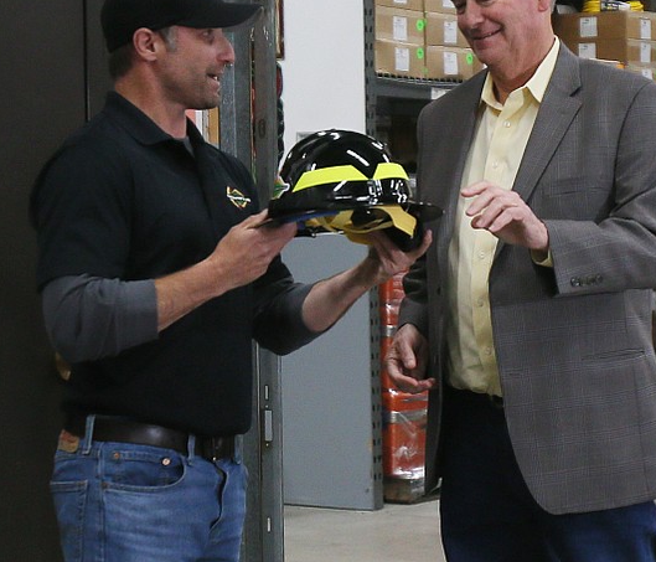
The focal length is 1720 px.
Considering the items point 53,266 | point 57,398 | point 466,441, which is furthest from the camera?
point 57,398

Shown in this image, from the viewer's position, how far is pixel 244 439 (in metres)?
3.64

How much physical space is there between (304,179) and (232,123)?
4.20ft

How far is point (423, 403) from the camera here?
7.26 m

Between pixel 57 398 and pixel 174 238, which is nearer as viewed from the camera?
pixel 174 238

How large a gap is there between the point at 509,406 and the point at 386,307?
440 centimetres

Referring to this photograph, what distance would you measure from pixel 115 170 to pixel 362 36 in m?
4.64

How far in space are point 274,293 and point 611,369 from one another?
544 millimetres

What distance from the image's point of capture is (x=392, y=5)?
7.03 m

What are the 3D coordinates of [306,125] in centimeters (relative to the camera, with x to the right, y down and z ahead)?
(-8, -62, 694)

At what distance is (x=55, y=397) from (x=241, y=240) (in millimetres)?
1022

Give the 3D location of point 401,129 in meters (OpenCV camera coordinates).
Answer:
(0.36, -0.74, 8.52)

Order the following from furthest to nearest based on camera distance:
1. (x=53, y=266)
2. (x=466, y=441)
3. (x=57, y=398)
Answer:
1. (x=57, y=398)
2. (x=466, y=441)
3. (x=53, y=266)

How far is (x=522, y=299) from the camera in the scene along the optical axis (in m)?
2.61

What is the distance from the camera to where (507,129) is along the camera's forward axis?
277cm

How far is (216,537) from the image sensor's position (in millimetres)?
2545

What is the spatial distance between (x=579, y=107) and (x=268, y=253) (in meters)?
0.62

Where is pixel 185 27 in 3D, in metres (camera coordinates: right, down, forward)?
(-0.20, -0.36, 2.50)

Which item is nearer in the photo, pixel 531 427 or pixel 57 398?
pixel 531 427

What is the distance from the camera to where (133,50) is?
99.3 inches

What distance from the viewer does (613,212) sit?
8.66ft

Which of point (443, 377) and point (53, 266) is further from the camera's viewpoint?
point (443, 377)

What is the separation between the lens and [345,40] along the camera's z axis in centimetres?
696
